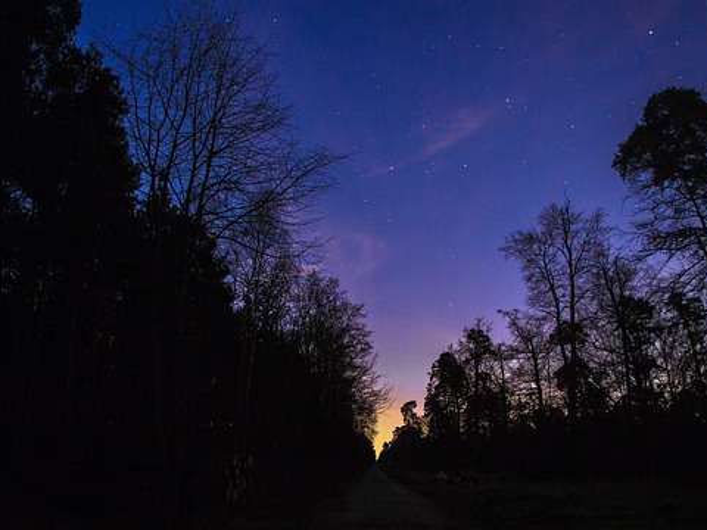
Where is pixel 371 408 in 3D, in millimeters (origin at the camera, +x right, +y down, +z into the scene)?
(1776, 13752, 48025)

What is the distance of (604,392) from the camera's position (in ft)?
113

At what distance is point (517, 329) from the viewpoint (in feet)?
114

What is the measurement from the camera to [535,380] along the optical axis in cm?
3742

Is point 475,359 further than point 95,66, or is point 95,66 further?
point 475,359

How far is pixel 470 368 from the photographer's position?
163 ft

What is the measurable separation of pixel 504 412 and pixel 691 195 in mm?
32050

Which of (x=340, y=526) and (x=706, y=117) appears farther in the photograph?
(x=706, y=117)

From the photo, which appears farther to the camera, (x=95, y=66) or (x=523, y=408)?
(x=523, y=408)

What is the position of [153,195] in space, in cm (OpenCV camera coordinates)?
(-307, -107, 789)

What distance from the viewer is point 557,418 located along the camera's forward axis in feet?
97.7

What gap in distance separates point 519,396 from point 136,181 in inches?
1535

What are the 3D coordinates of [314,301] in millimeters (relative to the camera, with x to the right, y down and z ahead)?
(-2343, 2192, 30476)

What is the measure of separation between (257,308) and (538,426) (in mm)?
20456

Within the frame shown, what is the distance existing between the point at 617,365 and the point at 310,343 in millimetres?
23129

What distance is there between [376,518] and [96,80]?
49.2 ft

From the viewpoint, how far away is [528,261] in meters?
29.0

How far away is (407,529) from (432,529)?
1.81 feet

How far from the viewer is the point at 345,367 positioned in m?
34.5

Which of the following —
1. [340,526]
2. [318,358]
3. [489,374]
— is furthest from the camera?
[489,374]

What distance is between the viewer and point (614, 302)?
3138 cm

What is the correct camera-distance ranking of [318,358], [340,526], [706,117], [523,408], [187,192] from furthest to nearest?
[523,408]
[318,358]
[706,117]
[340,526]
[187,192]

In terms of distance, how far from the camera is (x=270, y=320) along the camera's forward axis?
2262cm
